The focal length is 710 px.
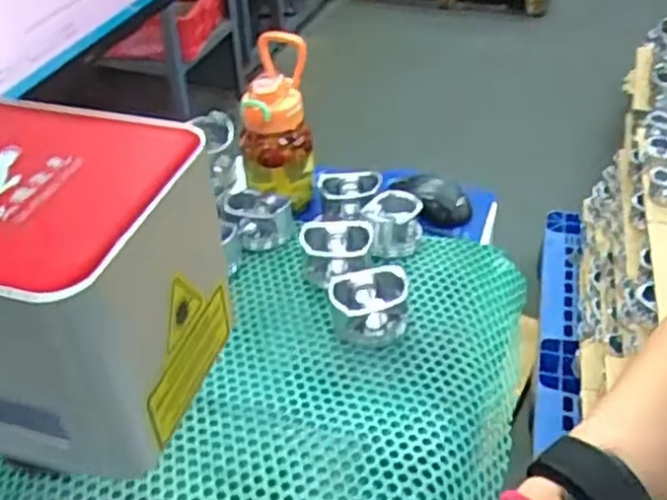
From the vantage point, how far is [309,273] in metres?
0.756

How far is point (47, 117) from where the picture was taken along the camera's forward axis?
28.7cm

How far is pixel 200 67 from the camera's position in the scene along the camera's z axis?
2845 mm

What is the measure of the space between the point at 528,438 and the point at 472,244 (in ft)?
2.088

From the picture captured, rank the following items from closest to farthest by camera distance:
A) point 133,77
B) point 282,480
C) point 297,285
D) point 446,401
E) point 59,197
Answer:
1. point 59,197
2. point 282,480
3. point 446,401
4. point 297,285
5. point 133,77

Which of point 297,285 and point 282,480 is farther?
point 297,285

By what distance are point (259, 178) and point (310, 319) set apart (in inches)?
9.73

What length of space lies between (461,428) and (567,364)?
0.904 meters

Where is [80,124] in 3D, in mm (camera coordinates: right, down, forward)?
(-100, -49, 280)

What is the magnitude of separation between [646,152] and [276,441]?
123.3 cm

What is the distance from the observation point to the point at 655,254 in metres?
1.326

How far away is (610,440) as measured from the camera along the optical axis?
0.324 metres

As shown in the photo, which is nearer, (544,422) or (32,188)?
(32,188)

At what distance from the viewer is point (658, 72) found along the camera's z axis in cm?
205.9

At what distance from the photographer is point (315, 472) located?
570mm

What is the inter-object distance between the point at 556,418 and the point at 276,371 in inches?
33.45

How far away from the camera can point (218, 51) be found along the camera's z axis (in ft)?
9.260

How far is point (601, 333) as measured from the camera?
136.4 cm

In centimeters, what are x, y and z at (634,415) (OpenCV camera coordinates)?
(14.0, 7.7, 32.8)

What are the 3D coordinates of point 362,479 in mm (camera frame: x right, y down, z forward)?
(23, 183, 564)

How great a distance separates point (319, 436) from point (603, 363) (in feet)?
2.819

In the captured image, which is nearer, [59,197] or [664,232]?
[59,197]

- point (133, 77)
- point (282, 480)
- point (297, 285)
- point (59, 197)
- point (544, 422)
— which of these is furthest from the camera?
point (133, 77)
